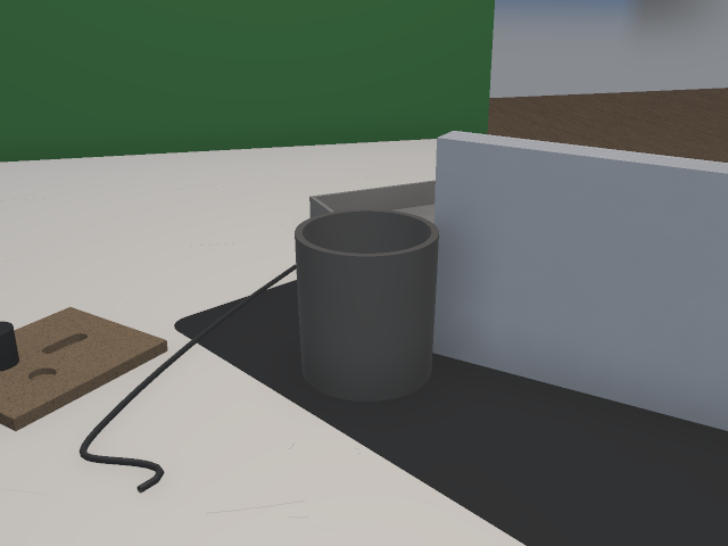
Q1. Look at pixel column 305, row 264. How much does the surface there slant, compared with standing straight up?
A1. approximately 1 degree

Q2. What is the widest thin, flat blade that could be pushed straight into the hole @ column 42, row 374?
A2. approximately 1.7 centimeters

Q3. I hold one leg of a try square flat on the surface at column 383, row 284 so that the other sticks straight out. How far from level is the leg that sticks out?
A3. approximately 1 degree

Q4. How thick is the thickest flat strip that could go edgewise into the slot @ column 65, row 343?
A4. approximately 1.3 centimeters

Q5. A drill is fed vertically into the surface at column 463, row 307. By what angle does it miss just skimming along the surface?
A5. approximately 0 degrees

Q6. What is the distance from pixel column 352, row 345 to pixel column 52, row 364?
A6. approximately 20.0 centimeters

